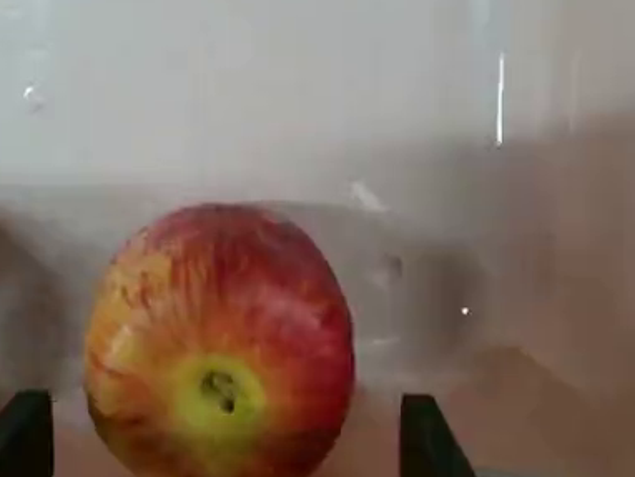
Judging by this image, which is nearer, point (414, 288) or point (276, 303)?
point (276, 303)

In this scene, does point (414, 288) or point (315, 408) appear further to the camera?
point (414, 288)

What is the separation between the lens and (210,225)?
14.7 centimetres

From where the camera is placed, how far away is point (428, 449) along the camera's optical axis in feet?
0.394

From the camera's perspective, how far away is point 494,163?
0.639 feet

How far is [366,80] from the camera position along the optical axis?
0.611 ft

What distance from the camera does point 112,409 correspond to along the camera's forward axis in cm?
14.0

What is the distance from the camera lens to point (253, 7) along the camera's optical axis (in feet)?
0.586

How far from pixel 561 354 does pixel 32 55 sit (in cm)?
17.5

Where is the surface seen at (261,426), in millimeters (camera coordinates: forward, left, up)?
(141, 12, -40)

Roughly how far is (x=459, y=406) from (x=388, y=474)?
0.109 feet

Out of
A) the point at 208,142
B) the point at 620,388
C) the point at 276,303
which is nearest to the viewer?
the point at 276,303

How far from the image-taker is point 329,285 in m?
0.148

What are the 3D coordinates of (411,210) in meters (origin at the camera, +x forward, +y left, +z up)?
(0.197, -0.028, 0.009)

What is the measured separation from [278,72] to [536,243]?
3.62 inches

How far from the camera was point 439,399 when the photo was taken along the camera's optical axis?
0.207 metres

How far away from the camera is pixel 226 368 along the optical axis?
0.137 metres

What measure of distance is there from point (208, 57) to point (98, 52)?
3.2cm

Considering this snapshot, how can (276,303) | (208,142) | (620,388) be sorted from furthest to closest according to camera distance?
1. (208,142)
2. (620,388)
3. (276,303)

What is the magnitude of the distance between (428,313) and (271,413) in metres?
0.080

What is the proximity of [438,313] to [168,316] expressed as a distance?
9.9 centimetres

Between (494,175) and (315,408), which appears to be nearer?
(315,408)

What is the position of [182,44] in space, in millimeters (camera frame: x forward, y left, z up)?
(179, 39, 56)
